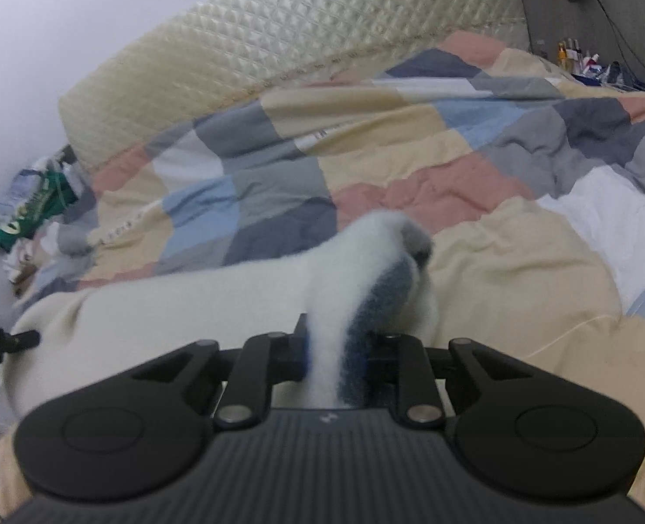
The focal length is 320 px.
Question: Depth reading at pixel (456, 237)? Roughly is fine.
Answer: 31 cm

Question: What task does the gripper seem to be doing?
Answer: Handling fabric on a bed

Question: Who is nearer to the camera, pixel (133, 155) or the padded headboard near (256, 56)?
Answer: pixel (133, 155)

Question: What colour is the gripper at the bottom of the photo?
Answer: Black

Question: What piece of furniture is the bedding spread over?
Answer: A bed

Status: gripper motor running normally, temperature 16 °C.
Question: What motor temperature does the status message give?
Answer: 16 °C

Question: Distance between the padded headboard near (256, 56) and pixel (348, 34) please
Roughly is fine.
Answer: 31 cm

